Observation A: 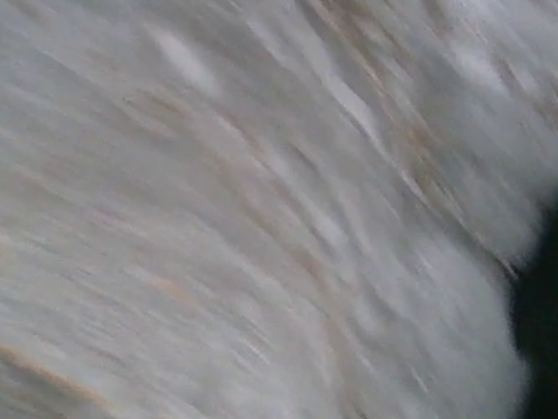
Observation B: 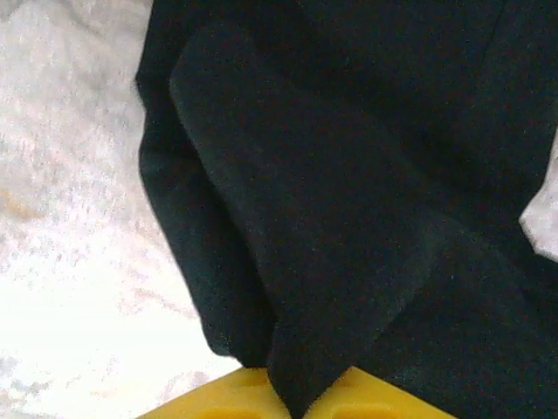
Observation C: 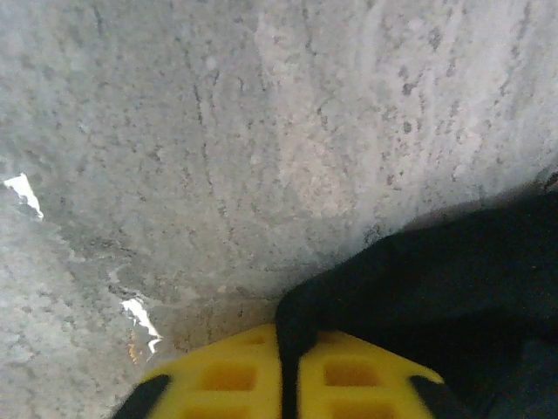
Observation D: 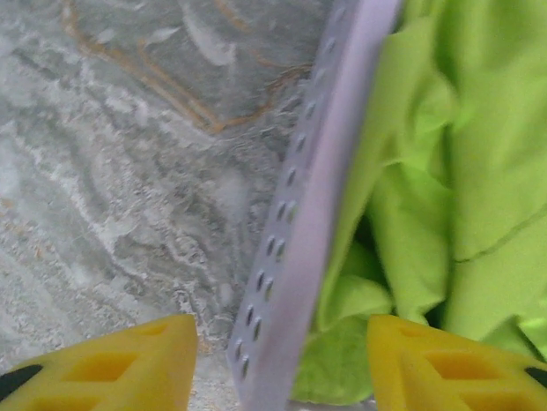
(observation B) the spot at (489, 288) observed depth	10.1 in.
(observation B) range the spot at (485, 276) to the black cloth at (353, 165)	4.0 in.
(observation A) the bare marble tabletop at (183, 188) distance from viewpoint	10.3 in.
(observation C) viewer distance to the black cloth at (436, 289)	3.4 in.
